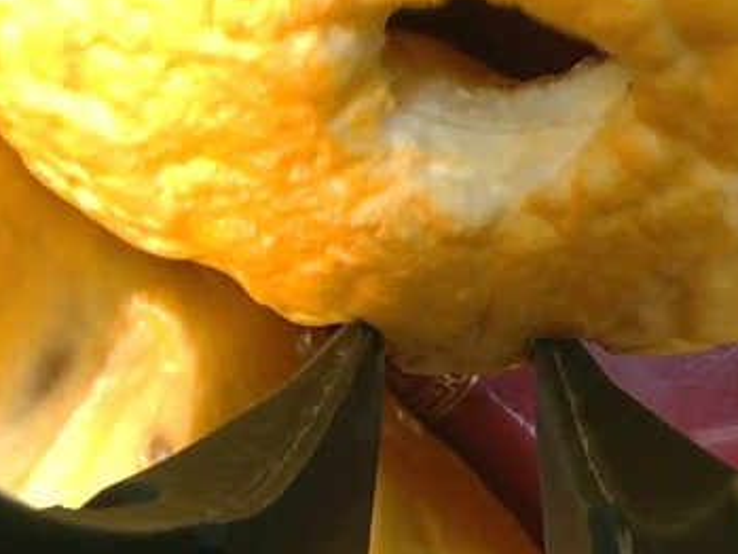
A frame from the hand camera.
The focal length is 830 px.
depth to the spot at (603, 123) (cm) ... 9.7
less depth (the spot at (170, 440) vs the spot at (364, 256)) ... spot at (364, 256)
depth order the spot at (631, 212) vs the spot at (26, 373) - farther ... spot at (26, 373)
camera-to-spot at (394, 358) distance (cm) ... 13.7
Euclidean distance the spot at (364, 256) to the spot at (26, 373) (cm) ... 5.7
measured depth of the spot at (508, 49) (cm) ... 12.3
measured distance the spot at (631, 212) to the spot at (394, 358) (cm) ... 5.2
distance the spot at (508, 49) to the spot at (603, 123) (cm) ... 3.1
